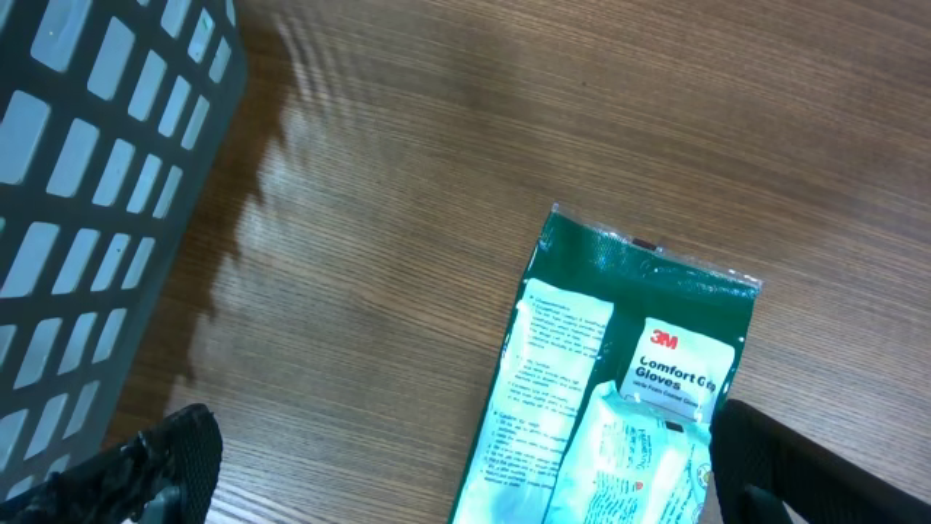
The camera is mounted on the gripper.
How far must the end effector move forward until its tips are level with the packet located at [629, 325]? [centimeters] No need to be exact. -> about 16 centimeters
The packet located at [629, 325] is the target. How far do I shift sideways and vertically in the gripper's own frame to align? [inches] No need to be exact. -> right: 4 inches and down: 3 inches
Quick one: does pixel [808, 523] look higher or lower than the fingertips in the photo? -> lower
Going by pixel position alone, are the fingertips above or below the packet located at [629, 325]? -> below
